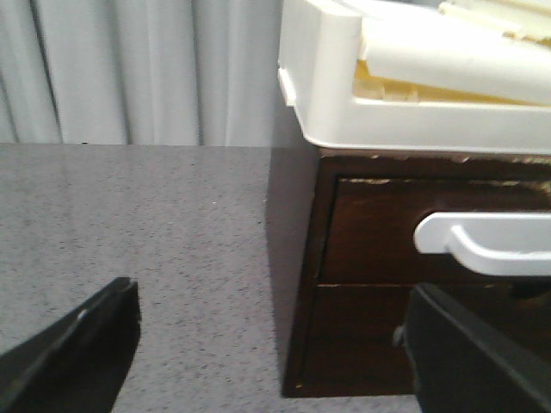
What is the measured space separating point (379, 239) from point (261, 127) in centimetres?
50.5

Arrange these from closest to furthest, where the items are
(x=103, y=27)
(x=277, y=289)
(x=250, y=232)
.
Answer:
(x=277, y=289) → (x=250, y=232) → (x=103, y=27)

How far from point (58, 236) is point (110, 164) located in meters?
0.191

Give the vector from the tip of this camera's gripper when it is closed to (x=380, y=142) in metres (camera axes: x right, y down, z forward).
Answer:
(0.062, -0.061, 0.134)

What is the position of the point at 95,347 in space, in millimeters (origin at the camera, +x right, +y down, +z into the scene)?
(-37, 33, 89)

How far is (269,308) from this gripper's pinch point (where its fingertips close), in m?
0.319

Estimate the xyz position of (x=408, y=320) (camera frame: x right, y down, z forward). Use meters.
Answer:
(0.037, 0.037, 0.119)

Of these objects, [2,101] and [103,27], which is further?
[2,101]

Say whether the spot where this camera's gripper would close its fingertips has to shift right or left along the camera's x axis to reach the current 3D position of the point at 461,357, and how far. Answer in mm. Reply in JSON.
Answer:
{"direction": "right", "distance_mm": 40}

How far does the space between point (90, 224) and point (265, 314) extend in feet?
0.837

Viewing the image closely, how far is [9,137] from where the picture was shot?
708mm

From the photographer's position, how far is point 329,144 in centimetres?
25.0

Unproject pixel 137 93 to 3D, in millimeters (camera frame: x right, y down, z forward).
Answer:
(-226, -156, 695)

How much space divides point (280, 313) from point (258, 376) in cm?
5.3

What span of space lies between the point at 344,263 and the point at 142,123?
544 mm

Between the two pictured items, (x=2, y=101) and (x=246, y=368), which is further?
(x=2, y=101)

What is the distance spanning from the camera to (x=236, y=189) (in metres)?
0.627

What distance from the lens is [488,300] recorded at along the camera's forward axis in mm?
305

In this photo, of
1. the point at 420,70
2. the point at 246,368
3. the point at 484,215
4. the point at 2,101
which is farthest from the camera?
the point at 2,101

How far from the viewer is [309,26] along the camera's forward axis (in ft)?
0.851

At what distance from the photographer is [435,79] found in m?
0.238

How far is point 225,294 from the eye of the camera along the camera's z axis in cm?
43.7

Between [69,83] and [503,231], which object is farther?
[69,83]

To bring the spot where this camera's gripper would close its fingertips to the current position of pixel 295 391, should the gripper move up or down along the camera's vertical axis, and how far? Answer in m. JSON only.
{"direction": "down", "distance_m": 0.127}

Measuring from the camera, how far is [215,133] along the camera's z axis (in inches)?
29.53

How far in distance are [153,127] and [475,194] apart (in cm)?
58.0

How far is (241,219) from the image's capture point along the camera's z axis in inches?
21.99
